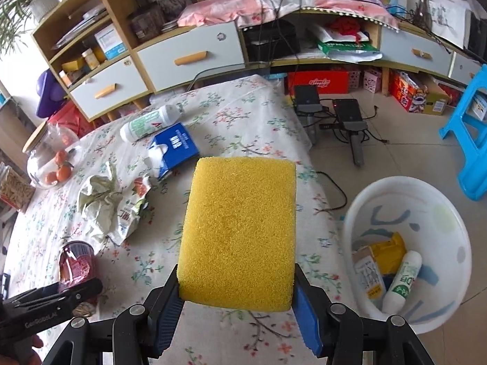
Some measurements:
**What's the actual width across the yellow sponge located at column 240, row 230?
A) 57 millimetres B) 90 millimetres C) 223 millimetres D) 142 millimetres**
A)

**camera to the yellow sponge located at column 240, row 230 distance pls
A) 105 millimetres B) 40 millimetres C) 169 millimetres D) 65 millimetres**
A)

